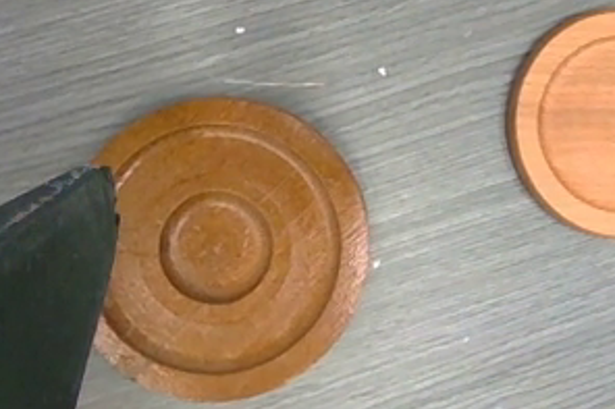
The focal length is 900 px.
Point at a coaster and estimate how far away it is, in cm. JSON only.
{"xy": [239, 254], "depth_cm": 32.8}
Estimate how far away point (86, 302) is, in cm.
13.7
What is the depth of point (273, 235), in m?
0.329
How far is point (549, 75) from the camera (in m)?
0.348
